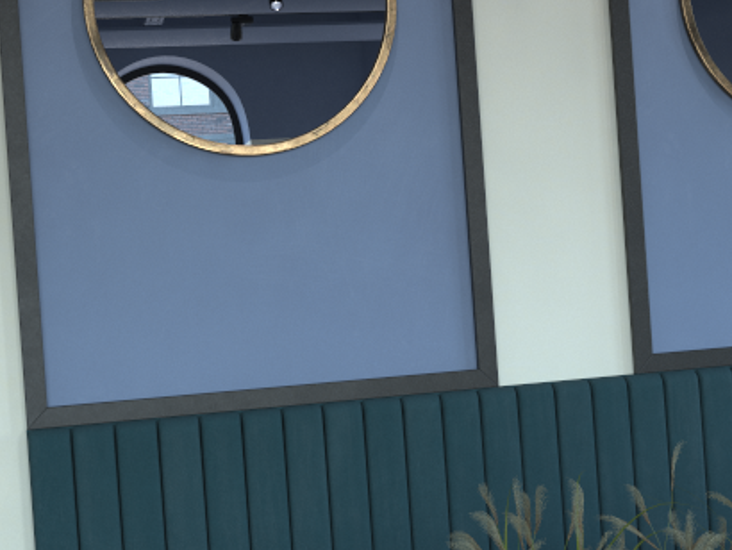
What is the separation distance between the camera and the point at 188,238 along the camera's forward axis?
4.36 m

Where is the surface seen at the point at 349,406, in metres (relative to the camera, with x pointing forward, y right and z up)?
(4.38, -0.04, -0.36)

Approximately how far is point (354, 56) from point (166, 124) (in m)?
0.56

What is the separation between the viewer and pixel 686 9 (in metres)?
4.63

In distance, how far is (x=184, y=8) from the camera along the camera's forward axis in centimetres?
435

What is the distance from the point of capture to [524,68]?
15.0ft

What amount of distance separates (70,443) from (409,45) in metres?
1.44

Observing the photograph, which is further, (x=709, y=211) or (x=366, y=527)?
(x=709, y=211)

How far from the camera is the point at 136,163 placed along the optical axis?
4.34 m

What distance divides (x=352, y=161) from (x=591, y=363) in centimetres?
91

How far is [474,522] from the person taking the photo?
4.43 m

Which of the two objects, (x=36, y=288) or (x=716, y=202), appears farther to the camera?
(x=716, y=202)

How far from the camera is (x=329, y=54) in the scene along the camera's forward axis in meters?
4.43

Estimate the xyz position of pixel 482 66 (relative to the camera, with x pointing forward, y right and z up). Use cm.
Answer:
(453, 34, 60)

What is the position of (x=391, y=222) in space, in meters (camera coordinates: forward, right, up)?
(4.47, 0.07, 0.15)

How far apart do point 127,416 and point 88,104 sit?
0.84m

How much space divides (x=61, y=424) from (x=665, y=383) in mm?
1702

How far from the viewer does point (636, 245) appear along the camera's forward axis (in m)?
4.60

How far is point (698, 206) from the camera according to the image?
15.3ft

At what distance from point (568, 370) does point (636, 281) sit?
33 cm
